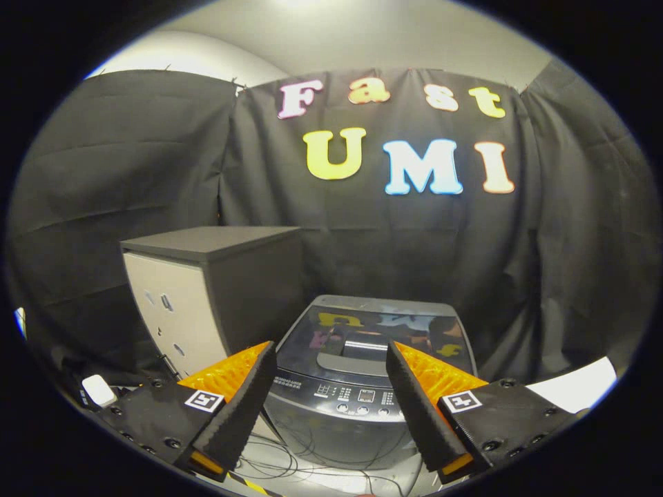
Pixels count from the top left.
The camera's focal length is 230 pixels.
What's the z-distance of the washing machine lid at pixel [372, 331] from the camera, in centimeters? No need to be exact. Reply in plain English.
Measured from the camera, the washing machine lid at pixel [372, 331] is 46 centimeters away.
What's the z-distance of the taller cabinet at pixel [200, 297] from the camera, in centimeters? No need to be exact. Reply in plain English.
Measured from the camera, the taller cabinet at pixel [200, 297] is 29 centimeters away.
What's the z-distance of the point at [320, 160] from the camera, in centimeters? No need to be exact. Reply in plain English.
Measured from the camera, the point at [320, 160] is 103 centimeters away.
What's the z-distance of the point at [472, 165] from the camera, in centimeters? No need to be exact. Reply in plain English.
Measured from the camera, the point at [472, 165] is 80 centimeters away.
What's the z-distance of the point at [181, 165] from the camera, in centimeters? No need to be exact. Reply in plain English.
Measured from the camera, the point at [181, 165] is 88 centimeters away.
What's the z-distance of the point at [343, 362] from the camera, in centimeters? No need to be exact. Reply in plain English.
Measured from the camera, the point at [343, 362] is 37 centimeters away.
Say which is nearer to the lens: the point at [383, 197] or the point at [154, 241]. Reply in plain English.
Of the point at [383, 197] and the point at [154, 241], nearest the camera position is the point at [154, 241].
